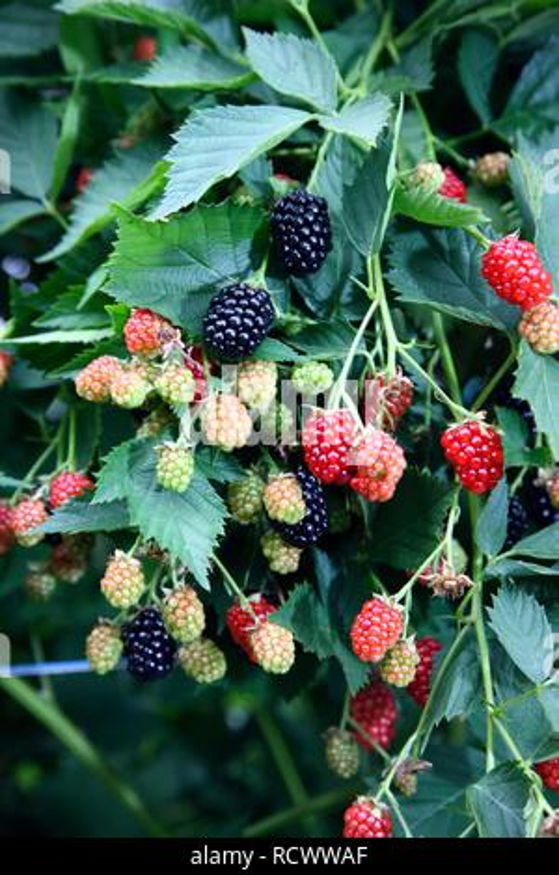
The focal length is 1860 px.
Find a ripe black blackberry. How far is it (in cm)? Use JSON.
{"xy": [302, 231], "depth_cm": 53.6}
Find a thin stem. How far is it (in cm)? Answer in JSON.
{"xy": [481, 635], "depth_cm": 54.2}
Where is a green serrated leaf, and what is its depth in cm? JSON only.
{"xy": [220, 148], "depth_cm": 53.8}
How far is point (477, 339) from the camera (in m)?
0.60
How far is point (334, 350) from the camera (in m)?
0.54
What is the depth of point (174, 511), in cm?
52.3
